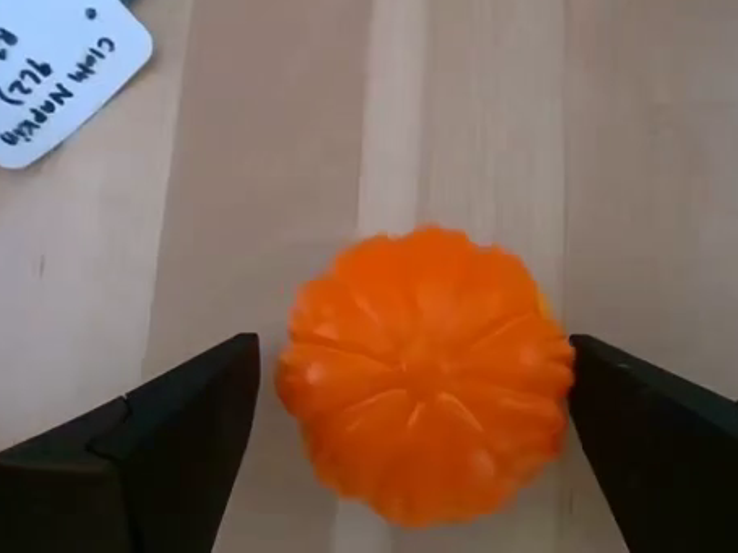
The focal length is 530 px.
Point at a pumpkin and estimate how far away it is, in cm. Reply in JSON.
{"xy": [424, 373], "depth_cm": 8.8}
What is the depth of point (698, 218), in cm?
11.3
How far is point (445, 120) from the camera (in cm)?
12.2
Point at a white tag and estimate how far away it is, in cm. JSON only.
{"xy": [21, 75], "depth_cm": 12.8}
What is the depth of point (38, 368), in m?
0.116
